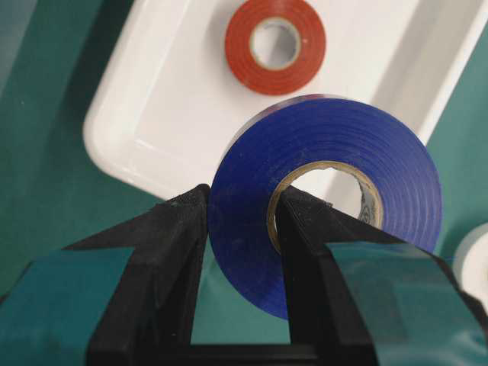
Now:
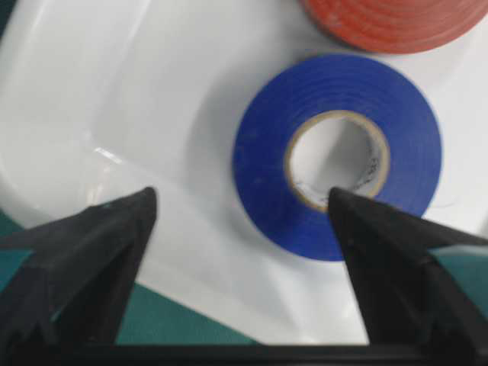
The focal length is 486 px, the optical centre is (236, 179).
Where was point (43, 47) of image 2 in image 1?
[113, 100]
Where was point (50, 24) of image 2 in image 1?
[116, 89]
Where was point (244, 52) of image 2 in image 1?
[206, 97]
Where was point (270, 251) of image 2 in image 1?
hidden
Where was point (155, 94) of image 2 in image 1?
[163, 120]
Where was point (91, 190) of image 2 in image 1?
[134, 166]
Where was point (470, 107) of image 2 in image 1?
hidden
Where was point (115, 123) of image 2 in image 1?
[144, 135]
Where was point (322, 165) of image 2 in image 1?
hidden
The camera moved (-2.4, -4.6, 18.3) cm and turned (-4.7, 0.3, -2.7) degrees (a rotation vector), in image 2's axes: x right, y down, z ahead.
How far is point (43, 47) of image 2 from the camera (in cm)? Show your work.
In image 1: (113, 100)
Lens distortion: small
Corrected for the turn = (113, 100) rotated by (4.7, -0.3, 2.7) degrees = (113, 52)
Shift in x = 113 - 43 = 70 px
Pixels from centre = 113 - 236 = -123 px
Depth = (focal length * move right - pixels from centre * move ahead) / shift = (486 * (-2.4) - (-123) * 18.3) / 70 = (-1166.4 - (-2250.9)) / 70 = 1084.5 / 70 = 15.5 cm
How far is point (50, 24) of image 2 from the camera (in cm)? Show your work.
In image 1: (116, 89)
Lens distortion: small
Corrected for the turn = (116, 89) rotated by (4.7, -0.3, 2.7) degrees = (116, 41)
Shift in x = 116 - 50 = 66 px
Pixels from centre = 116 - 236 = -120 px
Depth = (focal length * move right - pixels from centre * move ahead) / shift = (486 * (-2.4) - (-120) * 18.3) / 66 = (-1166.4 - (-2196)) / 66 = 1029.6 / 66 = 15.6 cm
